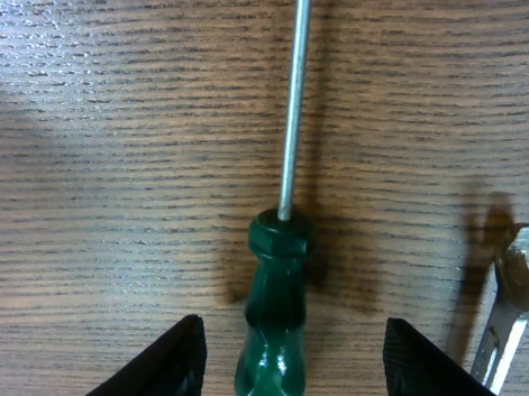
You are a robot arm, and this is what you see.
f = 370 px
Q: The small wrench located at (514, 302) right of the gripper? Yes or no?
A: yes
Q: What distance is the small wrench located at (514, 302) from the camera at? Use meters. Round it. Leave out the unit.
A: 0.08
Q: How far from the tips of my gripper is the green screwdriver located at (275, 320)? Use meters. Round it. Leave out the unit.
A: 0.01
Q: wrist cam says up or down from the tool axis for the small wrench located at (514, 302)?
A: up
